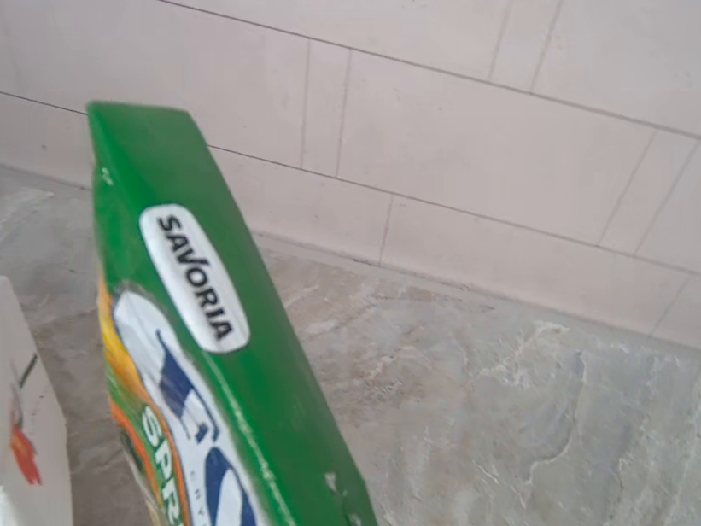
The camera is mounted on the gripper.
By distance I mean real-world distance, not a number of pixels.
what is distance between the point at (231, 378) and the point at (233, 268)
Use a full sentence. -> The vector from the point at (231, 378) to the point at (233, 268) has a length of 1.9 centimeters.
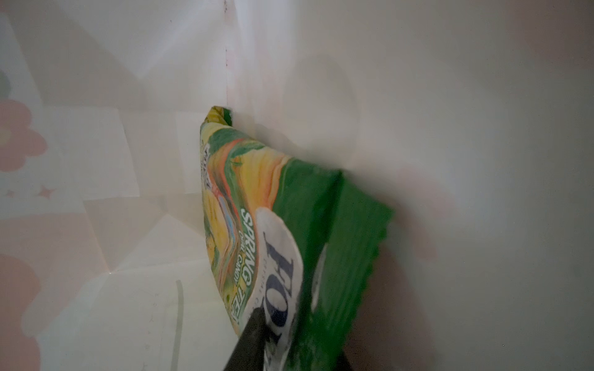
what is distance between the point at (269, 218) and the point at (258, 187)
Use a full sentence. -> The vector from the point at (269, 218) to the point at (258, 187) has a length of 1.3 centimeters.
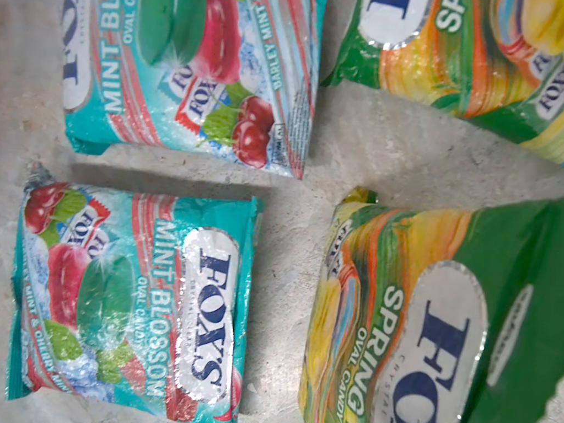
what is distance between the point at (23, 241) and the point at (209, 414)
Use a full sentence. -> The vector from the point at (23, 241) to the point at (209, 414) has a length of 14.0 centimeters.
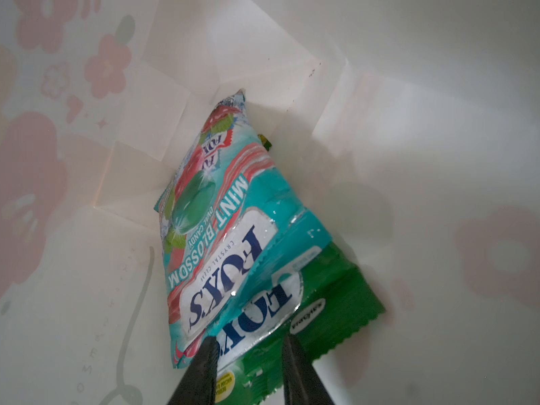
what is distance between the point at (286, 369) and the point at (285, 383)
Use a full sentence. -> The vector from the point at (286, 369) to the point at (285, 383) has a length of 1.0 centimeters.
